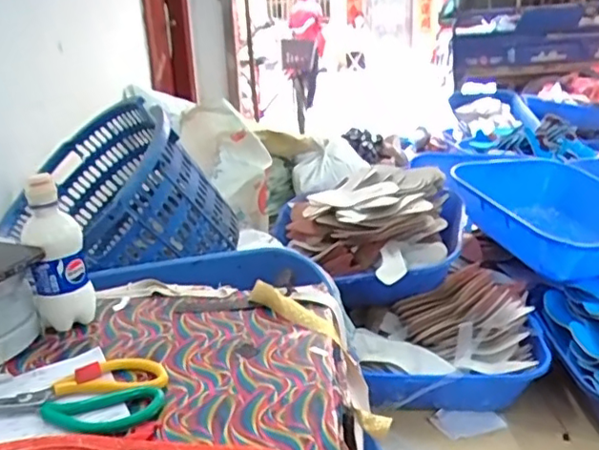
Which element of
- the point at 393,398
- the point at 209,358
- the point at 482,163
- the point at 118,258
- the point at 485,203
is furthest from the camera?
the point at 482,163

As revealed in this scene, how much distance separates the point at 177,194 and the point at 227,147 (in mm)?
584

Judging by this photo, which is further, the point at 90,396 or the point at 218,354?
the point at 218,354

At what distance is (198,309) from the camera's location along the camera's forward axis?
0.729 m

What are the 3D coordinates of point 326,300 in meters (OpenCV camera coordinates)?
(0.033, 0.091, 0.719)

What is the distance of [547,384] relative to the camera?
1.658 metres

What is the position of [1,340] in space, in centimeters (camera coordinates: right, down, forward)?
(-30.6, 11.9, 61.7)

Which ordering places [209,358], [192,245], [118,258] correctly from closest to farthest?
[209,358] → [118,258] → [192,245]

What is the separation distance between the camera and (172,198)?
3.828ft

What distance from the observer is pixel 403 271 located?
166.6 cm

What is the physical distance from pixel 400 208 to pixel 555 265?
0.521 metres

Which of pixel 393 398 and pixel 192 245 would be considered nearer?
pixel 192 245

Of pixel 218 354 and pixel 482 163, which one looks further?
pixel 482 163

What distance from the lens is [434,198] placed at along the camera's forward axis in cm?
189.1

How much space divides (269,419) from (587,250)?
1.577 m

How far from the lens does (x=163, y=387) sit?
55.6 centimetres

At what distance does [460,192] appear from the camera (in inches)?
78.77

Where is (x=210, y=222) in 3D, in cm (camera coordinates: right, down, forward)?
(-18.4, -0.5, 123.8)

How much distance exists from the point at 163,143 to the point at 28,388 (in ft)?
2.262

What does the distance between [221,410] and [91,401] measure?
0.119 meters

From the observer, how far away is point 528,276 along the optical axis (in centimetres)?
207.0

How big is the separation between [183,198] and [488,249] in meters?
1.289

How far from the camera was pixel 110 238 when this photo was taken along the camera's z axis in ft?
3.432
